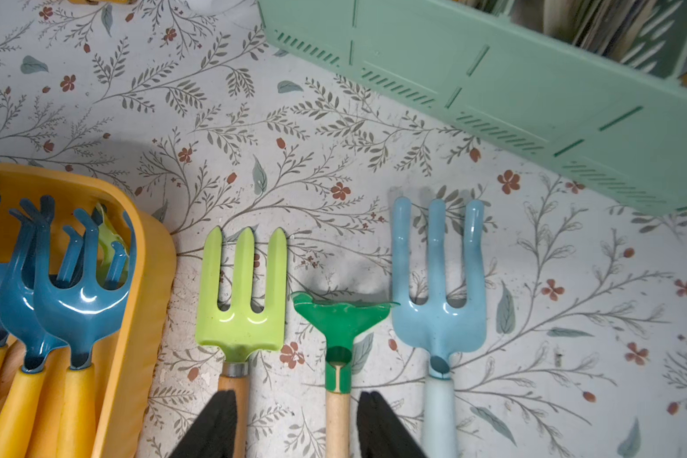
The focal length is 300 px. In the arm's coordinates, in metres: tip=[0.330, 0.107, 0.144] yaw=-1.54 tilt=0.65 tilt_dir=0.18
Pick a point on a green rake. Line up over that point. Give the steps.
Green rake: pixel (341, 317)
Going straight down, the gripper lands at: (321, 343)
Error right in the image ≈ 0.015 m
Error up in the image ≈ 0.019 m
Image right, in the arm's axes = (cos(yaw), sin(yaw)) = (cos(-1.54), sin(-1.54)) = (0.031, -1.000)
Image up, in the arm's axes = (-sin(yaw), cos(yaw)) = (1.000, 0.031)
Move = error right · image right + error up · image up = 0.015 · (0.031, -1.000) + 0.019 · (1.000, 0.031) = (0.019, -0.014) m
Target = tip + move = (0.330, 0.107) + (0.019, -0.014) = (0.349, 0.093) m
Distance to move = √(0.019² + (-0.014)²) = 0.024 m
Already lined up (within 0.02 m)? 0.024 ≥ 0.02, so no
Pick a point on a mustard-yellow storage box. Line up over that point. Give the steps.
Mustard-yellow storage box: pixel (153, 272)
Going straight down, the gripper lands at: (321, 343)
Error right in the image ≈ -0.114 m
Error up in the image ≈ 0.048 m
Image right, in the arm's axes = (cos(yaw), sin(yaw)) = (cos(-1.54), sin(-1.54)) = (0.031, -1.000)
Image up, in the arm's axes = (-sin(yaw), cos(yaw)) = (1.000, 0.031)
Move = error right · image right + error up · image up = -0.114 · (0.031, -1.000) + 0.048 · (1.000, 0.031) = (0.044, 0.115) m
Target = tip + move = (0.330, 0.107) + (0.044, 0.115) = (0.374, 0.222) m
Distance to move = √(0.044² + 0.115²) = 0.123 m
Already lined up (within 0.02 m)? 0.123 ≥ 0.02, so no
